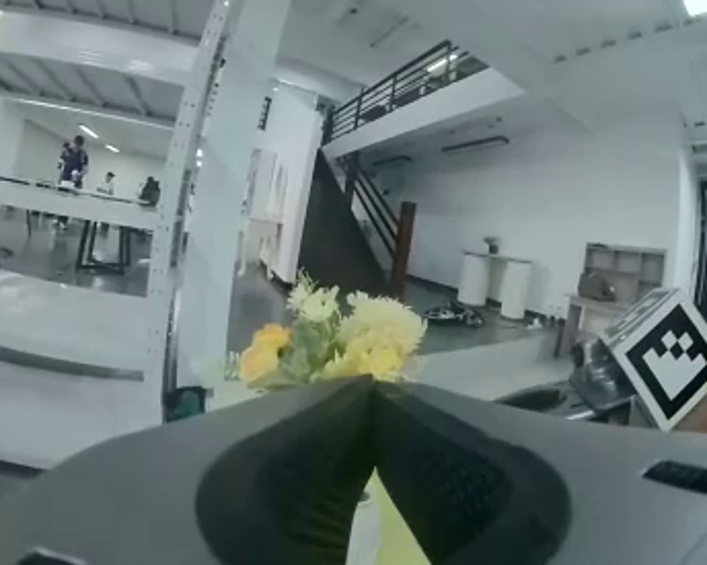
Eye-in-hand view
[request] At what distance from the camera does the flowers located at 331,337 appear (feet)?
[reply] 0.9 ft
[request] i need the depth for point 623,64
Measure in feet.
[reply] 5.5 ft
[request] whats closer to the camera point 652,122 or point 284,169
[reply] point 652,122
